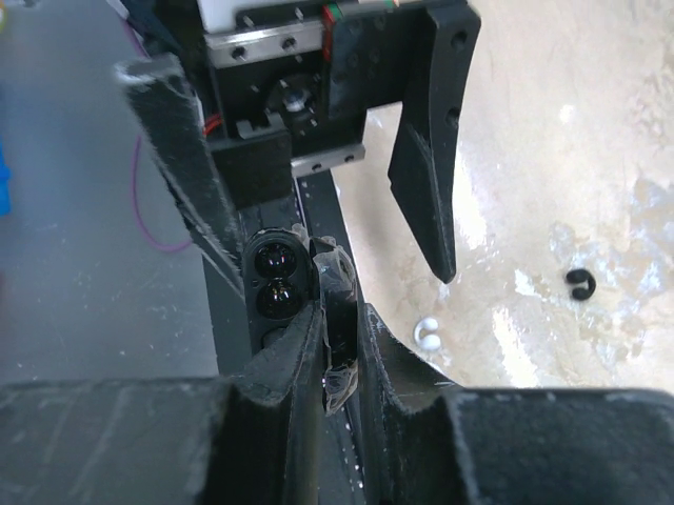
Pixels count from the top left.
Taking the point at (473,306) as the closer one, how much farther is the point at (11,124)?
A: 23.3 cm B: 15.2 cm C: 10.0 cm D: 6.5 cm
B
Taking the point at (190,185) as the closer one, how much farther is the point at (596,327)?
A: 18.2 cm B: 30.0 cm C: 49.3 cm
A
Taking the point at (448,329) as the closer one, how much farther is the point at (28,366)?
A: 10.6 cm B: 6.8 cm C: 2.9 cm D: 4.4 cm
B
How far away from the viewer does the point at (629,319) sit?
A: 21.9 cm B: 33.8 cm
B
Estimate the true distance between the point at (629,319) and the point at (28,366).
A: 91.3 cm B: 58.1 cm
B
